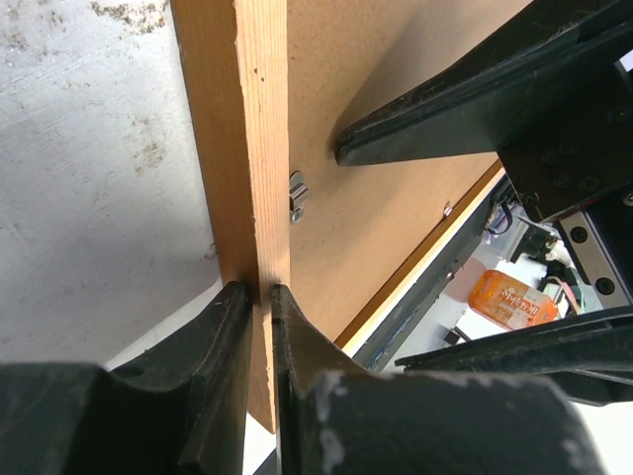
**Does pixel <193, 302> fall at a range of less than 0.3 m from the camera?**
Yes.

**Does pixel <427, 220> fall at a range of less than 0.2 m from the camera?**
No.

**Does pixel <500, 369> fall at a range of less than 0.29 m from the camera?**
Yes.

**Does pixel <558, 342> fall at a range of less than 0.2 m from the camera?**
Yes.

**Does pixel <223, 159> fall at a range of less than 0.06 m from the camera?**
No.

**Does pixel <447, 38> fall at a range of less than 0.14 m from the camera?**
No.

